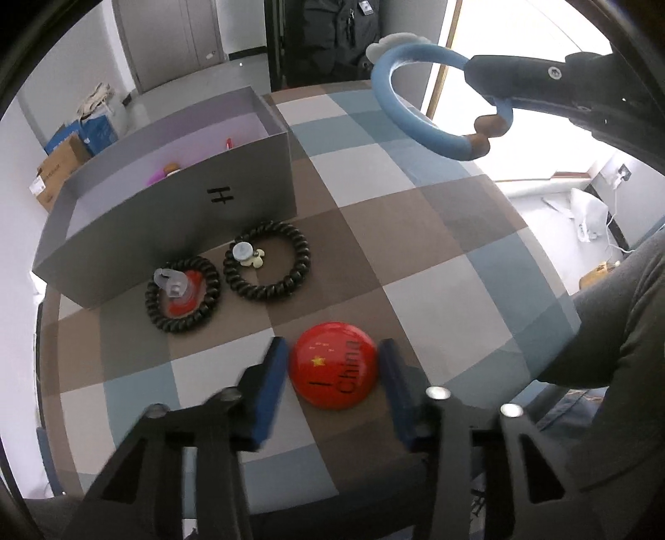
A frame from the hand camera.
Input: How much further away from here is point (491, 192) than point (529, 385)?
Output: approximately 6.8 cm
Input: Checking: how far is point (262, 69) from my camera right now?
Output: approximately 127.8 cm
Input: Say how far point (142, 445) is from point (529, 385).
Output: approximately 18.5 cm
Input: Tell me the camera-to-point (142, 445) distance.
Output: approximately 4.8 cm
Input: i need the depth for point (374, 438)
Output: approximately 10.5 cm
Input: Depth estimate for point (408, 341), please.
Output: approximately 12.7 cm
